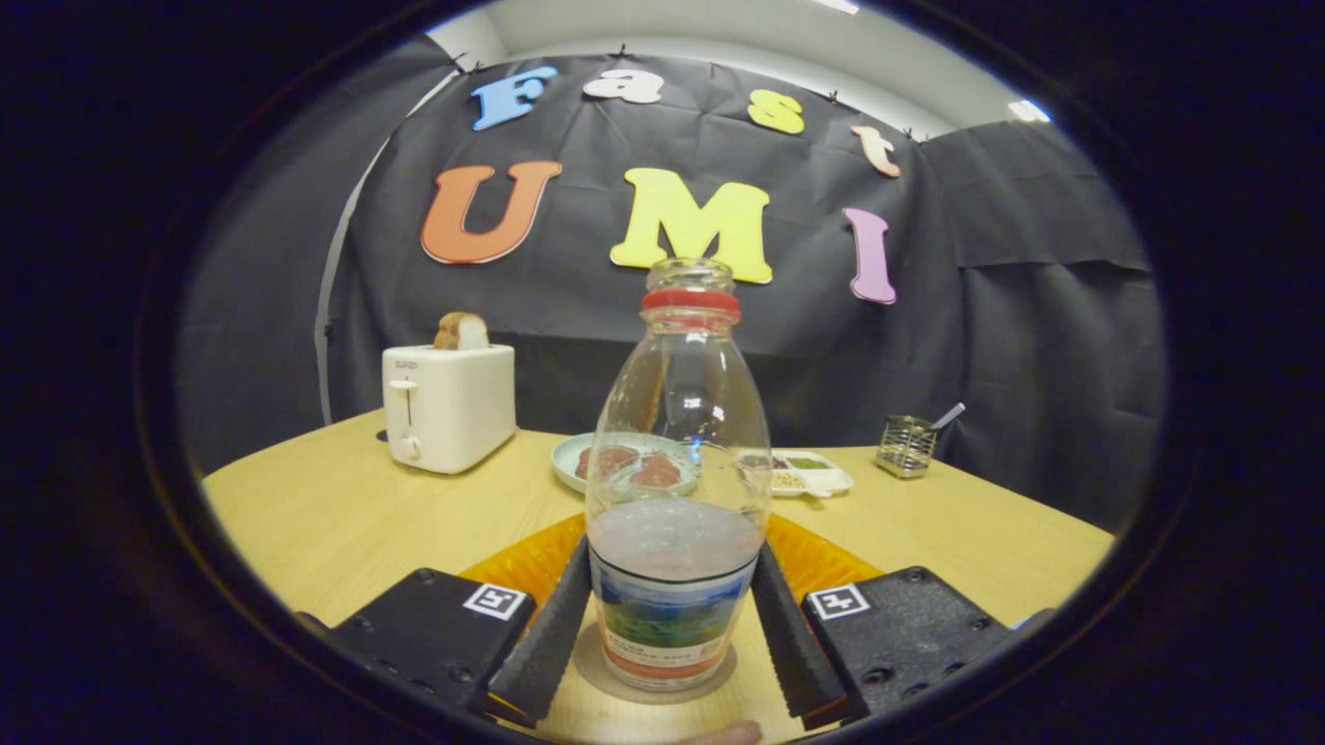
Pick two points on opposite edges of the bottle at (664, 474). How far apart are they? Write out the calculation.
Real span ≈ 5.6 cm
Opposite edges: (587, 474), (770, 474)
Span in the image = 770 − 587 = 183 px
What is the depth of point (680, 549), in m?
0.082
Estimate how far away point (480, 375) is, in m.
0.380
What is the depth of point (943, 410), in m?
0.829
